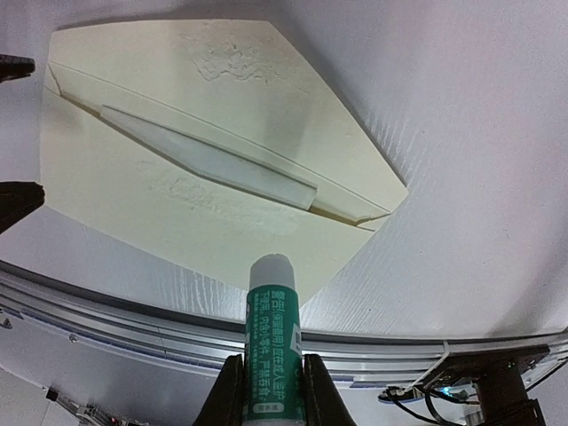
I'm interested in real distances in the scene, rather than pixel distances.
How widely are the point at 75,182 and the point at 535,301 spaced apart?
0.432 meters

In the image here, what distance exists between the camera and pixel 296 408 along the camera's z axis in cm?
7.5

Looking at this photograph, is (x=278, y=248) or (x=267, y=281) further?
(x=278, y=248)

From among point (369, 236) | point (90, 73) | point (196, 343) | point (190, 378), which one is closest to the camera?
point (90, 73)

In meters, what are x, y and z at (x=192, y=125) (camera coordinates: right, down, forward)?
(-0.044, -0.045, 0.149)

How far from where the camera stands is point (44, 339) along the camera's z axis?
32.3 cm

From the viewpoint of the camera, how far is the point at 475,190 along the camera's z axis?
163 mm

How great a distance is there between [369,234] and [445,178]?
5.9 centimetres

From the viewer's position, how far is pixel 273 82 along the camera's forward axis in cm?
13.4

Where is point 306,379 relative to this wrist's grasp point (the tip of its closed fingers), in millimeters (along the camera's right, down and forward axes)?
(9, -3, -12)

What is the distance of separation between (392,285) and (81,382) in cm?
56.5

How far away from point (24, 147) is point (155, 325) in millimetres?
190

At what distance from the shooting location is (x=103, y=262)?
220 mm

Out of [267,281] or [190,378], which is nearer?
[267,281]

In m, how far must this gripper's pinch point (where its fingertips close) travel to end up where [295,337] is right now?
0.013

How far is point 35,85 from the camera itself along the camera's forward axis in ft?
0.433

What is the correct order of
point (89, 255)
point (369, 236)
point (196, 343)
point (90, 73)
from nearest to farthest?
point (90, 73)
point (369, 236)
point (89, 255)
point (196, 343)

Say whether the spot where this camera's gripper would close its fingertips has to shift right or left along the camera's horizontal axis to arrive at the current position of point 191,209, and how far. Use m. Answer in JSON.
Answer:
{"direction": "left", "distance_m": 0.052}

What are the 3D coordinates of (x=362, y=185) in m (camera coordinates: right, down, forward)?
(0.047, -0.016, 0.166)

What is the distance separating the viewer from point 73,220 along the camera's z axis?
0.639 ft

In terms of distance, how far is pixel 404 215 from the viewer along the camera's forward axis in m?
0.178

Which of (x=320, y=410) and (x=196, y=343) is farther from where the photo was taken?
(x=196, y=343)

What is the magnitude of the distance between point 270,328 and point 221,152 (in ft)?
0.323

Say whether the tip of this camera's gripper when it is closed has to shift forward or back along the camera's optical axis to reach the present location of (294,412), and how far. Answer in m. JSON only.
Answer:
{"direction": "back", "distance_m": 0.019}

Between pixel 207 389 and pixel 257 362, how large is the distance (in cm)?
33.2

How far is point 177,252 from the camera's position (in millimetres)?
206

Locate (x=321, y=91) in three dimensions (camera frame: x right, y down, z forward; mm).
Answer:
(21, -58, 136)
